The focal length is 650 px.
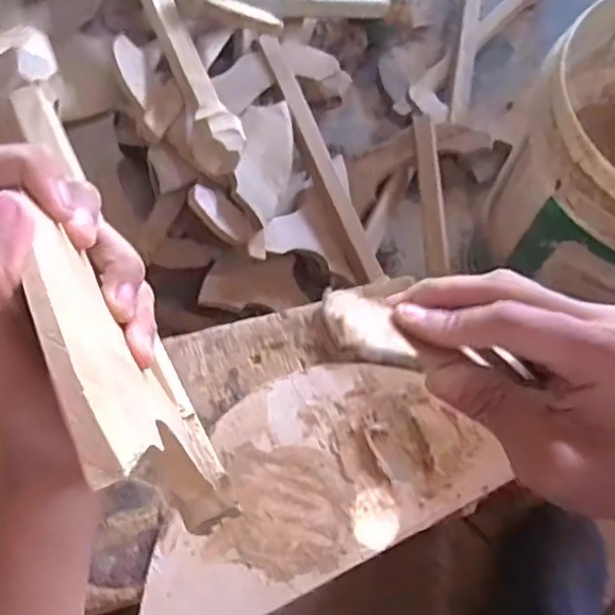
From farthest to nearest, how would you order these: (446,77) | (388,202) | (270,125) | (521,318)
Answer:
1. (446,77)
2. (388,202)
3. (270,125)
4. (521,318)

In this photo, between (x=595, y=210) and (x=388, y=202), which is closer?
(x=595, y=210)

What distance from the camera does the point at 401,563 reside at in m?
0.796

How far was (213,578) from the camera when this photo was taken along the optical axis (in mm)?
539

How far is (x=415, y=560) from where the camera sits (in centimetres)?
79.4

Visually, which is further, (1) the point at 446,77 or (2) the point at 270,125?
(1) the point at 446,77

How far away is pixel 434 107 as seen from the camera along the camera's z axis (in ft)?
3.242

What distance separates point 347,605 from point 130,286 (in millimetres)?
590

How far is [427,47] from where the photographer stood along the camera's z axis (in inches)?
43.53

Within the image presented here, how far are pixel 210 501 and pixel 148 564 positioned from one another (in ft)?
0.944

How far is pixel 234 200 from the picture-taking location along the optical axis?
0.733 m

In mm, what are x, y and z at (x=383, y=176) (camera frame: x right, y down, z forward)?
(98, -178, 933)

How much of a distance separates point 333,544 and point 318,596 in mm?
198

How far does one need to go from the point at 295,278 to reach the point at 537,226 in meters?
0.295

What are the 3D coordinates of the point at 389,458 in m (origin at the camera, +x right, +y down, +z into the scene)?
(0.071, 0.139, 0.603)

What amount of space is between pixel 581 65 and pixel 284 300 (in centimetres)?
42.8

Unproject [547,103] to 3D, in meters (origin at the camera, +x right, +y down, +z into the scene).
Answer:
(0.221, -0.190, 0.664)

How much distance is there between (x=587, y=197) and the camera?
0.628 metres

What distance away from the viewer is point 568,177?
0.636 m

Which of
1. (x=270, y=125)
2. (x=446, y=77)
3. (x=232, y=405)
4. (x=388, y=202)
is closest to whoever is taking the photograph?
(x=232, y=405)

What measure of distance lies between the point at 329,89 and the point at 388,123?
0.535 feet

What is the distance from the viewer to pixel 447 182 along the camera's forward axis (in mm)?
995

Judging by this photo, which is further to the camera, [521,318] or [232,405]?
[232,405]
